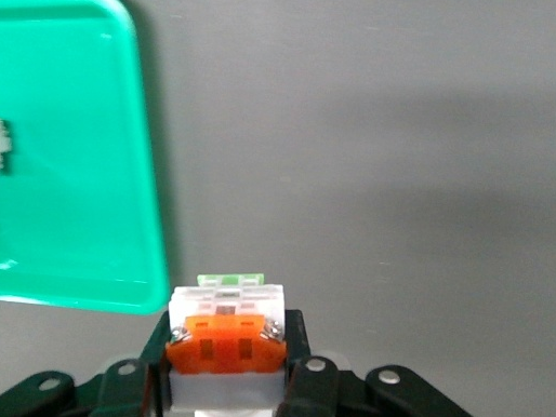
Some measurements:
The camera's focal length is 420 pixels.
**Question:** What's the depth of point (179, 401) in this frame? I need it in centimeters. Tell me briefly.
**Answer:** Relative to the camera, point (179, 401) sits at a depth of 13.3 centimeters.

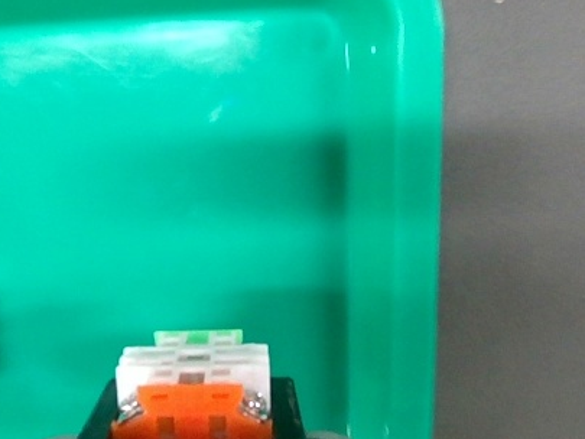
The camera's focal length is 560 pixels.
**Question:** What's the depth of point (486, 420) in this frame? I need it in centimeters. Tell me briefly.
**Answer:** Relative to the camera, point (486, 420) sits at a depth of 24.2 centimeters.

